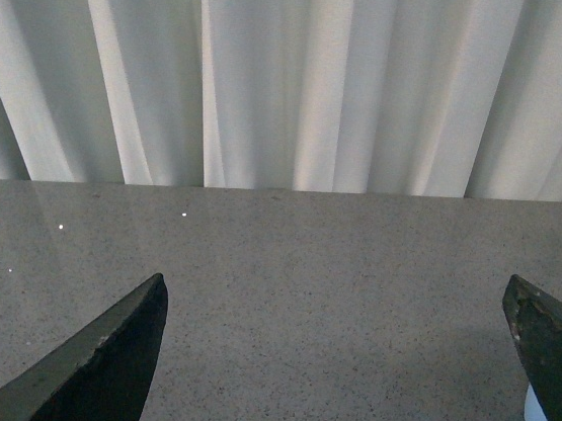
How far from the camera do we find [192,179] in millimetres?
718

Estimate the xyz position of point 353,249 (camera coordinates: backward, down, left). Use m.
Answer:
(-0.545, 0.053, -0.099)

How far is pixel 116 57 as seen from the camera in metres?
0.54

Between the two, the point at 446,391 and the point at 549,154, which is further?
the point at 549,154

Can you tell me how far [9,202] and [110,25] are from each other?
32.5cm

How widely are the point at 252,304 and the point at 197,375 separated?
103 mm

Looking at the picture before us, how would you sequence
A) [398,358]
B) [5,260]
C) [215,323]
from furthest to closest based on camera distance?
[5,260]
[215,323]
[398,358]

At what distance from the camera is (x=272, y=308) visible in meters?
0.45

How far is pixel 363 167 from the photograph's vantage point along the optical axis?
2.162 ft

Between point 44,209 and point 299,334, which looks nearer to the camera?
point 299,334

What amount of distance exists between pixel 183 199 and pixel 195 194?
0.03 m

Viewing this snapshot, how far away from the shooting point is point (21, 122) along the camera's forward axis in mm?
626

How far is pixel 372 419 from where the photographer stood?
34.2 cm

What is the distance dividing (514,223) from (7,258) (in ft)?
2.33

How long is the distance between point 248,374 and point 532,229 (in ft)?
1.57

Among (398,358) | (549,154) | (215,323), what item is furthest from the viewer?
(549,154)

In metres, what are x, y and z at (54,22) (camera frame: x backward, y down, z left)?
(-0.562, -0.261, 0.314)

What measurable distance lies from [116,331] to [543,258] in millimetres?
604

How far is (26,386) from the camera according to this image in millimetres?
65

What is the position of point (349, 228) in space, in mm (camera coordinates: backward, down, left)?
(-587, 26, -101)

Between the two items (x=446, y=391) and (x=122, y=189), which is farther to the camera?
(x=122, y=189)

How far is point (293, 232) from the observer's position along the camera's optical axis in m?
0.58

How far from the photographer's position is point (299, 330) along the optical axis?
42.4 cm
